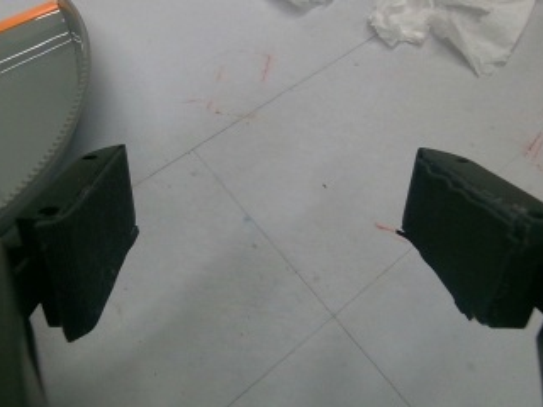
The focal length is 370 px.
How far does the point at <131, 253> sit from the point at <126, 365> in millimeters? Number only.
42
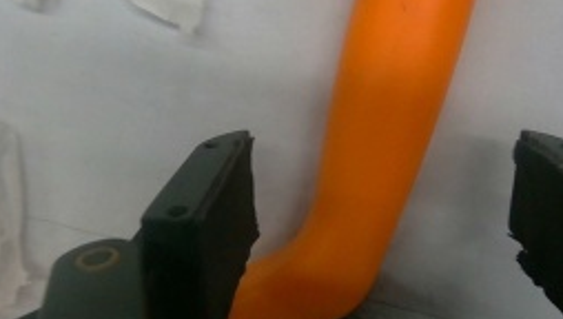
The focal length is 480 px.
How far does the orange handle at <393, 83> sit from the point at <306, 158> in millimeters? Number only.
30
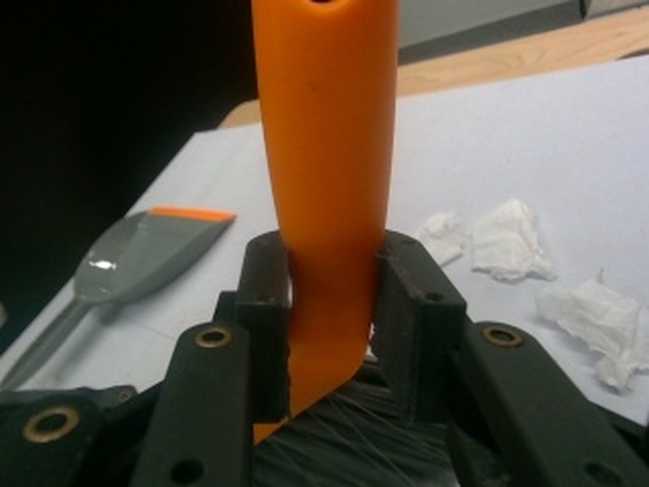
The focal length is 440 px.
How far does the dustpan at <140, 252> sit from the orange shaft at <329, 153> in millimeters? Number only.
472
